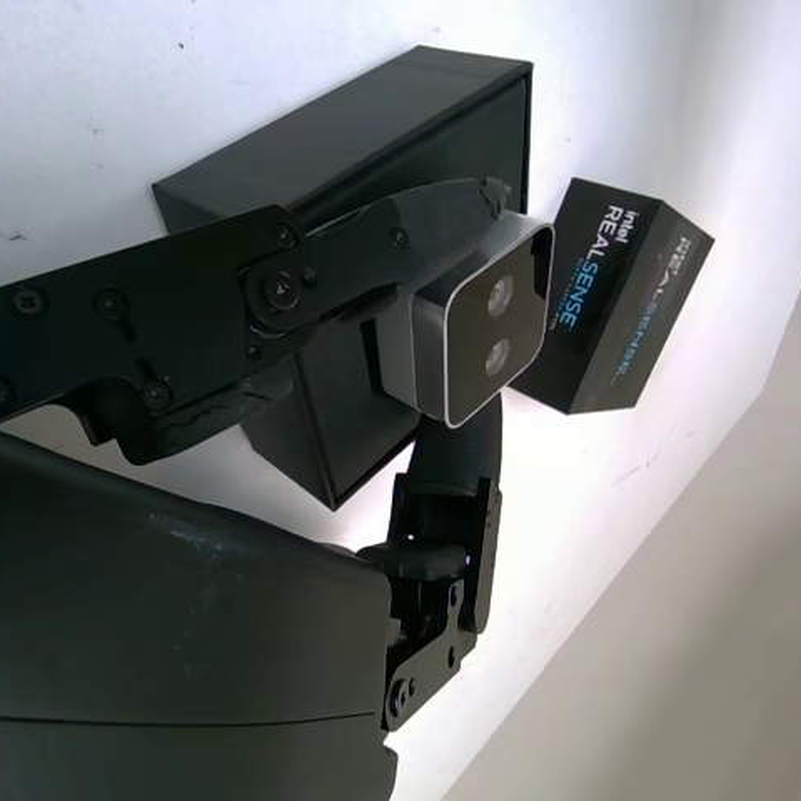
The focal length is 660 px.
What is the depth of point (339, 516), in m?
0.25
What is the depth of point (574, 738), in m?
0.80
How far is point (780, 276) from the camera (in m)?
0.66
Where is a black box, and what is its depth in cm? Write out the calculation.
Position in the image: (628, 257)
Edge pixels: (558, 407), (648, 197)
Span in the image = sqrt((648 - 558)^2 + (407 - 197)^2) = 228 px
Real span ≈ 9.1 cm
Distance from the camera = focal length * real span / span in the image = 660 * 9.1 / 228 = 26.3 cm
